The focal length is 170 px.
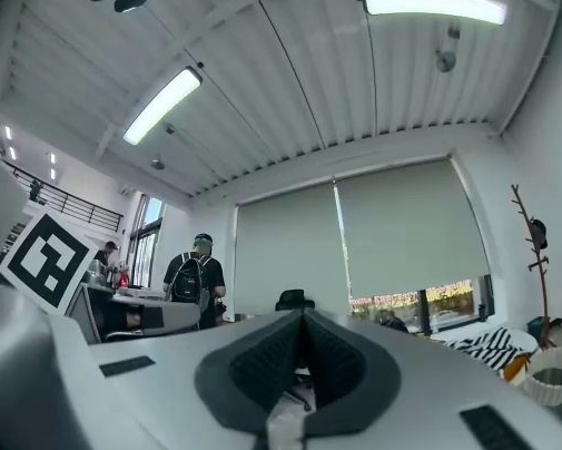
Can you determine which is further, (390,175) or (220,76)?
(390,175)

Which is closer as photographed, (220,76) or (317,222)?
(220,76)

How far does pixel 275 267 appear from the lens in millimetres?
2259

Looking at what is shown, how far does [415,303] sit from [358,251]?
0.89 metres

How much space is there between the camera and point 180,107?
4.812 feet

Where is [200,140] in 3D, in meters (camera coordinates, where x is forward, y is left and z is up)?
(1.947, 1.043, 1.064)

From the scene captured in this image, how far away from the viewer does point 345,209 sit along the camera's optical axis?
2027 mm

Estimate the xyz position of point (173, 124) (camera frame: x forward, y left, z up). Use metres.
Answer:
(1.648, 1.290, 1.162)

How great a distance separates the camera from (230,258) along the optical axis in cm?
261.4

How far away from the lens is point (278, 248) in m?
2.32

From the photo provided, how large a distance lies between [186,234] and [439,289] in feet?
13.35

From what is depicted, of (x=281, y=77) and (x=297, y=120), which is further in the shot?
(x=297, y=120)

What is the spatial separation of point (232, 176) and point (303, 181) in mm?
1205

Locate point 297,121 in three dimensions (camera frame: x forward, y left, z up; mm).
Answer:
(1754, -171, 1193)

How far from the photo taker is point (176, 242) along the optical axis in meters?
3.26

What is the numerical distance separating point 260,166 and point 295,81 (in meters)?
1.36

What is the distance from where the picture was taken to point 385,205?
5.894 feet

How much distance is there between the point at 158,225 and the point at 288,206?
409.8 cm

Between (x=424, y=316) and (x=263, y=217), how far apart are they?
248.1 centimetres

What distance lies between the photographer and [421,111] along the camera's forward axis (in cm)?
137.3

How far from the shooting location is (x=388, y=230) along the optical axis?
170.4 centimetres
